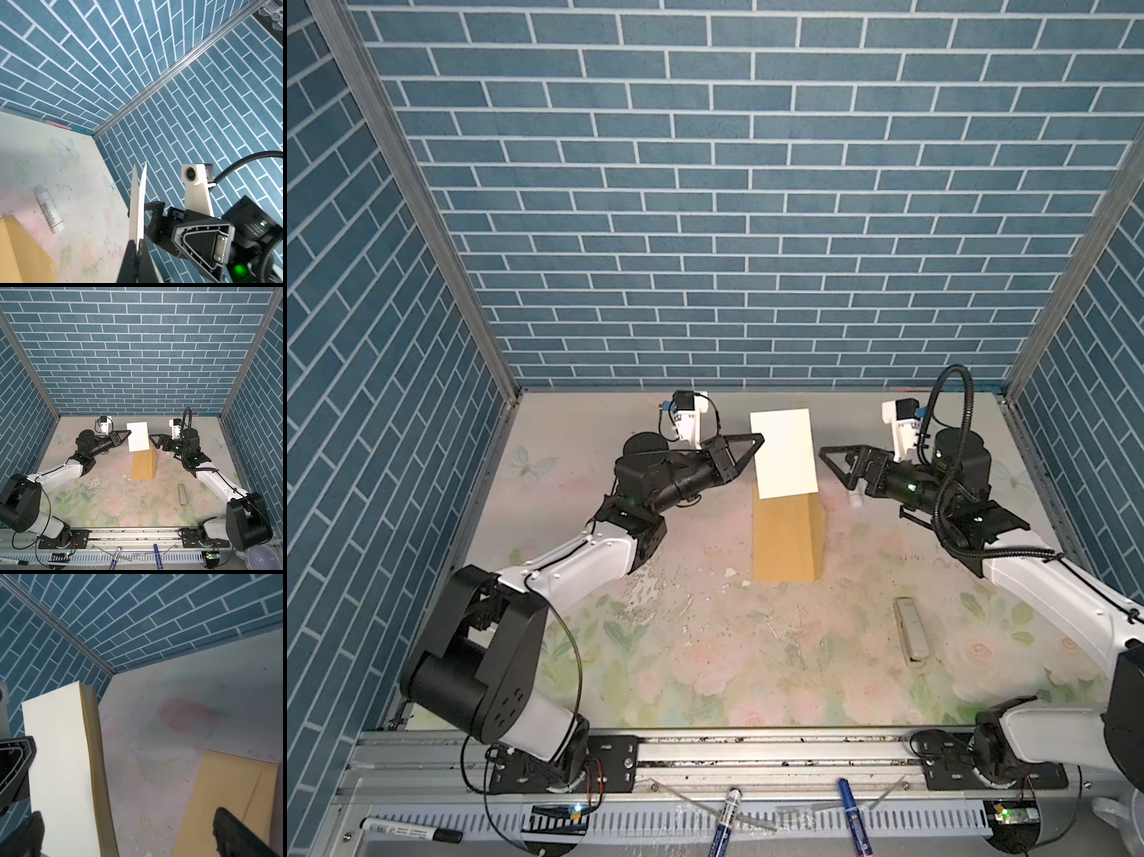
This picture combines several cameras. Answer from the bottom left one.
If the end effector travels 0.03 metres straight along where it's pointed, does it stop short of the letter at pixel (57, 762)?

Yes.

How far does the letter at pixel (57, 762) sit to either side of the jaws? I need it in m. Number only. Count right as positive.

-0.053

